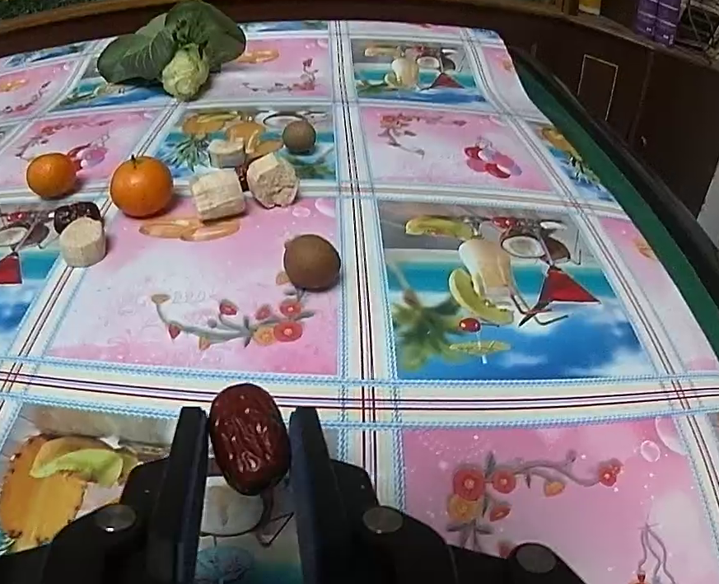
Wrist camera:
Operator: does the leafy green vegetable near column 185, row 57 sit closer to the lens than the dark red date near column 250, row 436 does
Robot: no
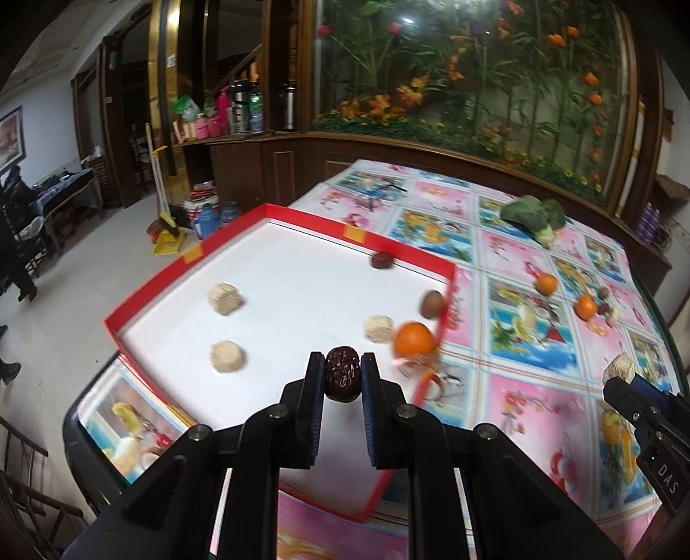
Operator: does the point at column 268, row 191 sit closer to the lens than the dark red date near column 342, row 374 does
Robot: no
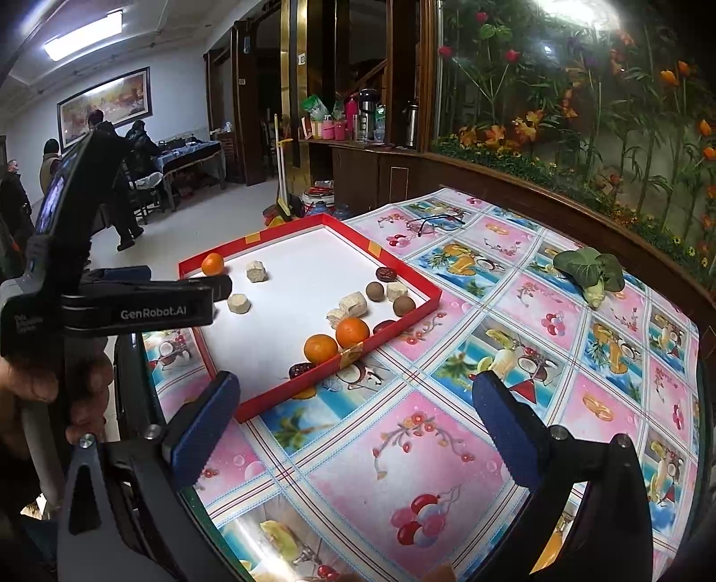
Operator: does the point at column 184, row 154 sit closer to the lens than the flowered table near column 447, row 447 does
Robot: no
